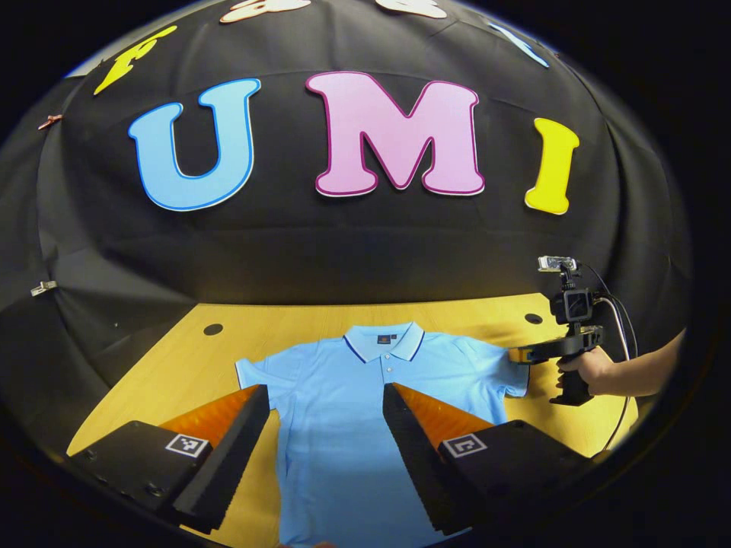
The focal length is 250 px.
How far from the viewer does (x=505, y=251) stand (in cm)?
54.1

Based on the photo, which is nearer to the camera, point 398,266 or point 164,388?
point 164,388

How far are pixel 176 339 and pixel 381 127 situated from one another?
2.342 feet

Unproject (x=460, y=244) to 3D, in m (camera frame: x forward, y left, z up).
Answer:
(0.526, -0.219, 0.076)

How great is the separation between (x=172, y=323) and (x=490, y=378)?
79.6 centimetres

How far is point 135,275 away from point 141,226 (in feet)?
0.641

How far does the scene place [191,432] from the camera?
6.4 centimetres

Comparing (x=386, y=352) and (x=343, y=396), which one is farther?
(x=386, y=352)

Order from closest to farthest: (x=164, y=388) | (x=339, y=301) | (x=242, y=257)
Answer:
(x=164, y=388)
(x=242, y=257)
(x=339, y=301)

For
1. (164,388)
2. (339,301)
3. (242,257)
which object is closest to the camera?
(164,388)

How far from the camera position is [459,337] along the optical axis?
0.483 meters

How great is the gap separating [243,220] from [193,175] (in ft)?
0.519

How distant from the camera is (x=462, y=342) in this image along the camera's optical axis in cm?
46.6

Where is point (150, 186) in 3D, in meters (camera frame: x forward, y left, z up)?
(0.346, 0.461, 0.230)

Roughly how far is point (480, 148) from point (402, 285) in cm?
40.3

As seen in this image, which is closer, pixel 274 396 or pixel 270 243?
pixel 274 396

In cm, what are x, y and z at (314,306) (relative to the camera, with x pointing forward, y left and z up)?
(62.8, 13.3, -9.7)

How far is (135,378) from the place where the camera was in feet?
0.991

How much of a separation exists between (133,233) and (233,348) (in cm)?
44.2

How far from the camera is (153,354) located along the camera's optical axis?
0.389m

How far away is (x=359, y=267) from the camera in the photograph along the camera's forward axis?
1.817 ft

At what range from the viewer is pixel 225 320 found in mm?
551

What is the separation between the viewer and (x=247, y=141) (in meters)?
0.350
